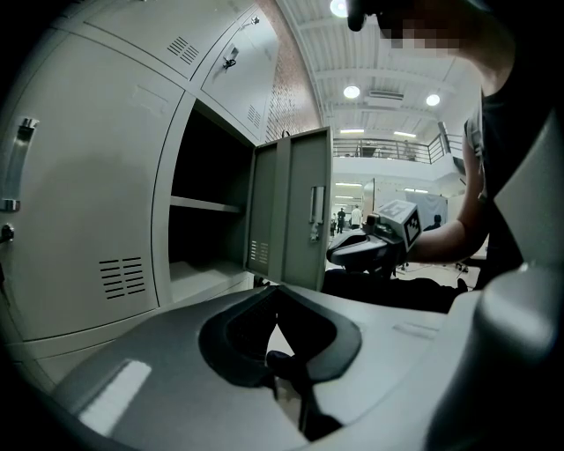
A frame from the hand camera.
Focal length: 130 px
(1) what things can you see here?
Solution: metal lockers, a gripper, a person, a handheld device, ceiling lights, a railing
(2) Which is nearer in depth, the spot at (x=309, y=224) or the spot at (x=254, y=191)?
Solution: The spot at (x=309, y=224) is in front.
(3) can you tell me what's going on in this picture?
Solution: a fisheye view over a gripper shows a grey metal locker hanging open and empty, with a person on the right holding a handheld device.
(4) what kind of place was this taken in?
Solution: a large indoor room with a high ceiling
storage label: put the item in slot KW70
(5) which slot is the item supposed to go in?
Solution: slot KW70
